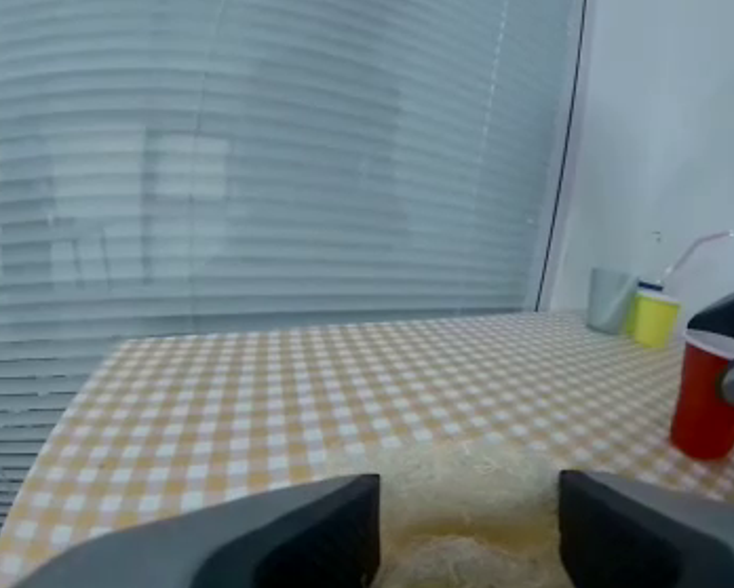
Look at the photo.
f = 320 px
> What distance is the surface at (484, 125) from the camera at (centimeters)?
around 43.9cm
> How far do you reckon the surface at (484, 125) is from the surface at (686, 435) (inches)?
around 18.8in
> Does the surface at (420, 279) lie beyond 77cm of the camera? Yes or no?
no
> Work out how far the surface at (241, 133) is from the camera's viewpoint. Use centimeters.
around 36.4cm
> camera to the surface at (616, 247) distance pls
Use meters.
around 0.470m
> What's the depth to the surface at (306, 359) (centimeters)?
around 29.6cm
